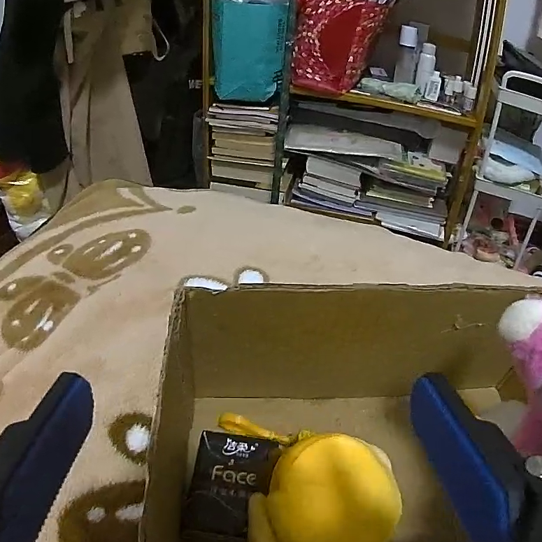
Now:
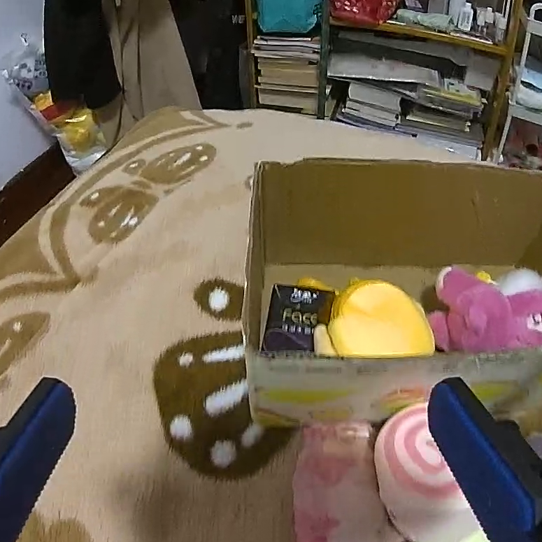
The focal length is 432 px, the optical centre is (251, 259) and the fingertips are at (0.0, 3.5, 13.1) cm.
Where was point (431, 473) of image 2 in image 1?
out of view
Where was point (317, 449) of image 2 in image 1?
out of view
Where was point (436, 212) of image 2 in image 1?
[407, 342]
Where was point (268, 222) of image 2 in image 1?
[194, 355]
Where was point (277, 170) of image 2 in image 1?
[205, 299]
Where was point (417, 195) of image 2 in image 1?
[381, 322]
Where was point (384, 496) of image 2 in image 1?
out of view
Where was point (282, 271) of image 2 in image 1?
[214, 406]
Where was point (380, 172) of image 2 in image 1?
[333, 299]
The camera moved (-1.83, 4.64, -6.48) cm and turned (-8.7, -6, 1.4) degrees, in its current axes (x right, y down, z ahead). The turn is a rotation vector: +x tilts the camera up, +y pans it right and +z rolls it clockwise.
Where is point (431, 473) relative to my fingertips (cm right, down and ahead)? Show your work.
In image 1: out of view, so can't triangulate
Estimated depth ≈ 19.0 cm
Right of the camera ≈ 9.3 cm
Down from the camera ≈ 11.1 cm
Offset = (right, down, depth) - fingertips = (9.3, 11.1, 19.0) - (0.0, 3.5, 13.1) = (9.3, 7.6, 5.9) cm
Between the fingers? no
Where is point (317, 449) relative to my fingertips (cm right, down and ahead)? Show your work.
In image 1: out of view, so can't triangulate
Estimated depth ≈ 25.2 cm
Right of the camera ≈ 4.1 cm
Down from the camera ≈ 12.0 cm
Offset = (right, down, depth) - fingertips = (4.1, 12.0, 25.2) - (0.0, 3.5, 13.1) = (4.1, 8.5, 12.1) cm
Between the fingers? no
